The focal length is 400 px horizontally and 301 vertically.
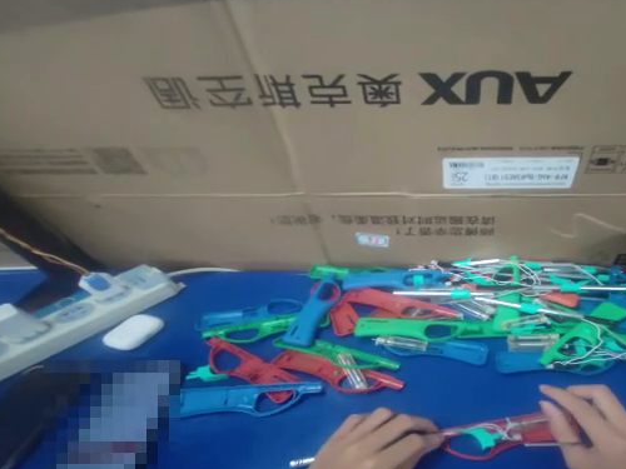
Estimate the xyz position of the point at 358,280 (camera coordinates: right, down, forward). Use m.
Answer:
(0.063, 0.081, 0.556)

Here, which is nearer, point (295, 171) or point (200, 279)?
point (295, 171)

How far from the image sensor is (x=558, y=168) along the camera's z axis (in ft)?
1.269

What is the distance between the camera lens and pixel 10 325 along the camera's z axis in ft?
1.991

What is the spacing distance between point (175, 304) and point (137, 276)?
74mm

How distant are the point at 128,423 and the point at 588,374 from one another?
49.2cm

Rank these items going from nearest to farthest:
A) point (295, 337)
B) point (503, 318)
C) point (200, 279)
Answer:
point (503, 318), point (295, 337), point (200, 279)

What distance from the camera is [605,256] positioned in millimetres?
464

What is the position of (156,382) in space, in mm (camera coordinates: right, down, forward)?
(-161, 214, 490)

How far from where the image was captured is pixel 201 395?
468mm

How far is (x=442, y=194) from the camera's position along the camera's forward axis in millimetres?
459

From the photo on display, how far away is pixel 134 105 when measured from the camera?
0.485 meters

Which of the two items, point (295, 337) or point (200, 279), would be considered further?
point (200, 279)

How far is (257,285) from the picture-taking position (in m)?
0.621

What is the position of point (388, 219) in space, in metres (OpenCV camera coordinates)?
(0.096, -0.027, 0.516)

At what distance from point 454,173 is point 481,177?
3.0 centimetres

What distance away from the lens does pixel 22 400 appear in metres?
0.469

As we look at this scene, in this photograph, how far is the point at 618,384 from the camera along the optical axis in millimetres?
330

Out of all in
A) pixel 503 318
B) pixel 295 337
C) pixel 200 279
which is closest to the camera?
pixel 503 318

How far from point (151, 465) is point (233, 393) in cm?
16.1

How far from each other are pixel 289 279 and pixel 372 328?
0.612 feet

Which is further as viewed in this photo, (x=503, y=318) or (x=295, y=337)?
(x=295, y=337)

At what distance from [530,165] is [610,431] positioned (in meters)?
0.340
